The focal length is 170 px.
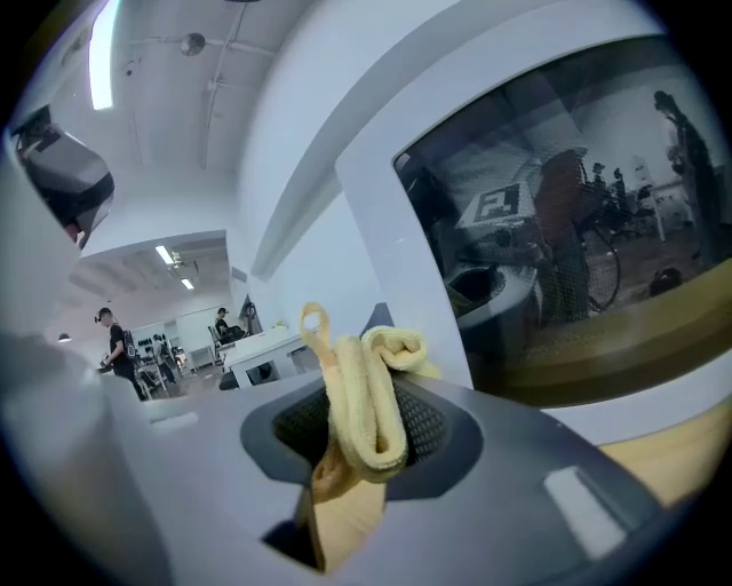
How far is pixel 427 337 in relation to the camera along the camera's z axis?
0.10 meters

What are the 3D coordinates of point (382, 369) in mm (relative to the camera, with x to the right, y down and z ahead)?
(9, 46, 92)

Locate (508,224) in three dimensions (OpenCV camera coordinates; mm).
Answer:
(63, -28, 62)

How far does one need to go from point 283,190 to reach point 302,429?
0.99 m

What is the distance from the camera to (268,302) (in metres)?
1.85

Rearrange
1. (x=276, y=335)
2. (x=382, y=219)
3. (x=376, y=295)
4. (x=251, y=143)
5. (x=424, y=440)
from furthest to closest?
(x=251, y=143) → (x=276, y=335) → (x=376, y=295) → (x=382, y=219) → (x=424, y=440)

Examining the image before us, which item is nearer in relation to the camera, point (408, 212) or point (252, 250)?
point (408, 212)

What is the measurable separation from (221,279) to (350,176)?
18.911ft

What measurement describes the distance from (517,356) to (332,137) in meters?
0.82

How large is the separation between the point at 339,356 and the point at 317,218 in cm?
94.5

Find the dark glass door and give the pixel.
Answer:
[572,264]

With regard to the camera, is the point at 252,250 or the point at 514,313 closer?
the point at 514,313

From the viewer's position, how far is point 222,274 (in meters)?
4.14

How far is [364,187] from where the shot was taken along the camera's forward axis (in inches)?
4.19

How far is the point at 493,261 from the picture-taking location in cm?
7.0

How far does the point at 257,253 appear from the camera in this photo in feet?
4.48

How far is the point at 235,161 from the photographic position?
66.93 inches

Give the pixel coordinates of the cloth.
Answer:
[367, 401]

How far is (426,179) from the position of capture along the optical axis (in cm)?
8.0
